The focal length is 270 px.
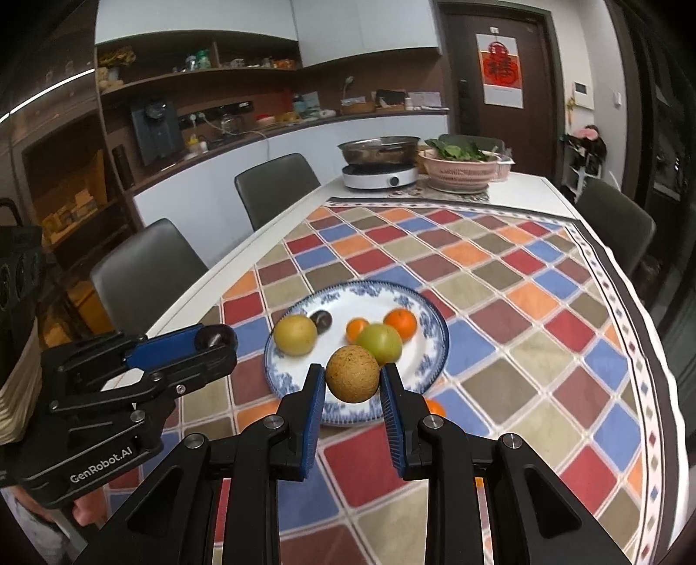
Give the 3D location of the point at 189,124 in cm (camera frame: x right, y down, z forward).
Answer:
(-92.7, -99.8, 108.0)

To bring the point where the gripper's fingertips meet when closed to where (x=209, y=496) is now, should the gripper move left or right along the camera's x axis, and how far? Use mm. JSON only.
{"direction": "left", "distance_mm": 40}

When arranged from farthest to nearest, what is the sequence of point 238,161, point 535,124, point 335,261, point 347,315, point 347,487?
point 535,124 > point 238,161 > point 335,261 > point 347,315 > point 347,487

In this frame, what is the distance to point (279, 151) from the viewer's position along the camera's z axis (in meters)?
1.314

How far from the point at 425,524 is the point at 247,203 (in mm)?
926

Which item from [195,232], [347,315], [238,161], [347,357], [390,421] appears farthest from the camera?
[238,161]

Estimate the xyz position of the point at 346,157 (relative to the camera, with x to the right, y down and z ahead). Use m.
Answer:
(-0.018, -0.449, 0.768)

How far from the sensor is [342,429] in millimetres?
234

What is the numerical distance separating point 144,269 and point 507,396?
94.8 cm

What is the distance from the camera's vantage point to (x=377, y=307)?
1.167ft

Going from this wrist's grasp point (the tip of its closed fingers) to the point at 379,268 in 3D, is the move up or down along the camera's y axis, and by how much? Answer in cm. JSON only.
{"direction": "up", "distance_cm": 8.7}

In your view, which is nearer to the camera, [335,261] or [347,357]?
[347,357]

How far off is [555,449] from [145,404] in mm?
305

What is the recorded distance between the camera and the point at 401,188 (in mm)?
766

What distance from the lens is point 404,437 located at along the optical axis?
72 millimetres

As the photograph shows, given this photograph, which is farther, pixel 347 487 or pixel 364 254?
pixel 364 254

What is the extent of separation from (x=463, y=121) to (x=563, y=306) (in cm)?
212.2

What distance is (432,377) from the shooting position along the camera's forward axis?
24.8 centimetres

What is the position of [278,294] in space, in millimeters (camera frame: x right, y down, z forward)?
(-119, -7, 422)

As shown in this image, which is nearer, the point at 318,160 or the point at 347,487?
the point at 347,487

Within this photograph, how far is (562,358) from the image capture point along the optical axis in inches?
9.48

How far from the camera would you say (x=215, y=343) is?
133 mm

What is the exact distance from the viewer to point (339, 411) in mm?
239

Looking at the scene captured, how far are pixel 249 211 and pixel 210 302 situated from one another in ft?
1.624

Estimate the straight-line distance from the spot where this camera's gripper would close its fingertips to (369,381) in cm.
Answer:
1.9

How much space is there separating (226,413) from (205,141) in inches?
62.67

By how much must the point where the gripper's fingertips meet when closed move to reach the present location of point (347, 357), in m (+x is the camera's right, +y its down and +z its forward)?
(-0.003, -0.011, -0.015)
